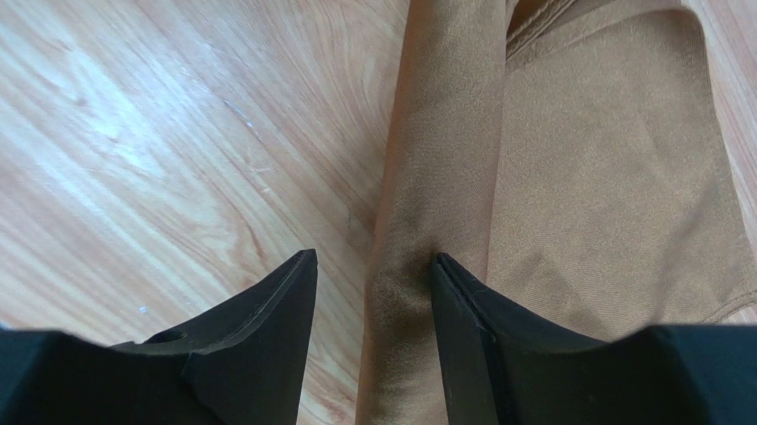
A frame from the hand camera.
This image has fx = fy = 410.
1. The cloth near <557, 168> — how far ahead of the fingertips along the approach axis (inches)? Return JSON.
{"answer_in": 1.9}
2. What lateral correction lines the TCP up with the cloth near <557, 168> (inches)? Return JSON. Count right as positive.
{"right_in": 3.2}
